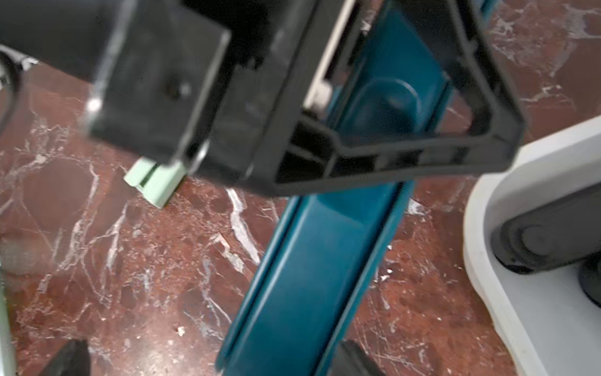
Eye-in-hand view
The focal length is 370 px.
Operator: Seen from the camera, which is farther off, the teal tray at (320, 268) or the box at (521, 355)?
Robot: The box
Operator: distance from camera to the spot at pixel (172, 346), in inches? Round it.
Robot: 11 inches
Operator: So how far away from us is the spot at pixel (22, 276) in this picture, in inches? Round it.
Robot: 12 inches
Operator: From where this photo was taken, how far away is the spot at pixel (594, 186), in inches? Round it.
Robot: 11 inches
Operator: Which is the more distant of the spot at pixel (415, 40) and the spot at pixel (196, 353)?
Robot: The spot at pixel (196, 353)
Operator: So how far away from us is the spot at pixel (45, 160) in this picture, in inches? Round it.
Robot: 14 inches
